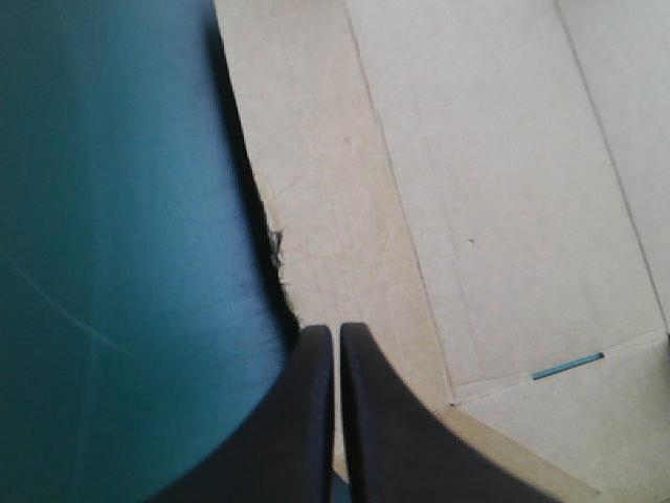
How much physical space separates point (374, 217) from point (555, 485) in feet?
0.646

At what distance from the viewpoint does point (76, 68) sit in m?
0.287

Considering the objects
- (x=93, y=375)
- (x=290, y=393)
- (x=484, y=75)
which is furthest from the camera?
(x=484, y=75)

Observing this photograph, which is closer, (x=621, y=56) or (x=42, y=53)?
(x=42, y=53)

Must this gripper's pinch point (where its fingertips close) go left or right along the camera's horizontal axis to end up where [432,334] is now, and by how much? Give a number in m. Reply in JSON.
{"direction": "right", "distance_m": 0.060}

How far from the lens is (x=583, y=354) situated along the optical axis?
0.342 m

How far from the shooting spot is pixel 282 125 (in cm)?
31.4

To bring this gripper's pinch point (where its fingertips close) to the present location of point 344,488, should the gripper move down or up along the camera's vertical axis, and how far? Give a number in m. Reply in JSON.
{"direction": "down", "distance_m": 0.108}

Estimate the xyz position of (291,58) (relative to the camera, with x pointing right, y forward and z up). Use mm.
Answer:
(-25, 327, 105)

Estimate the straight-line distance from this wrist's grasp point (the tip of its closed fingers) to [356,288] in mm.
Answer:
186

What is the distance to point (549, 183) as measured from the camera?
36.2 centimetres

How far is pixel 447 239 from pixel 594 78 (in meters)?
0.185

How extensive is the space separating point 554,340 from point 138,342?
253mm

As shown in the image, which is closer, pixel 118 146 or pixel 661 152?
pixel 118 146

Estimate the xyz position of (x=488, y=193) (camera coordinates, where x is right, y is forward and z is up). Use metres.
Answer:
(0.105, 0.346, 0.022)

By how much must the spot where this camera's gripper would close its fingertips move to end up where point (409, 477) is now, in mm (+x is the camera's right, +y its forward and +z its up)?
(8, -58, 1)

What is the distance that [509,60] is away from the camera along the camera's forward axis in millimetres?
375

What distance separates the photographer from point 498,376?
32.1 centimetres

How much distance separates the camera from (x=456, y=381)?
311 millimetres

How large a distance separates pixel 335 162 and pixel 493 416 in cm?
18.1

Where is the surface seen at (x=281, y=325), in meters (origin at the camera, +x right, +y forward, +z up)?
(-0.028, 0.288, -0.056)

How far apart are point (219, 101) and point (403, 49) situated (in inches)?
5.22

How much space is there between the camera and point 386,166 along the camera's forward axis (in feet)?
1.080

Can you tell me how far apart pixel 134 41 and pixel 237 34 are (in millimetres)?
60

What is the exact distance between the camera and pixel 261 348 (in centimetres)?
28.2

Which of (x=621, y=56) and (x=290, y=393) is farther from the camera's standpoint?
(x=621, y=56)

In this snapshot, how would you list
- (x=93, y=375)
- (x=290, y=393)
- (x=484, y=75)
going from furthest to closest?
(x=484, y=75) > (x=93, y=375) > (x=290, y=393)
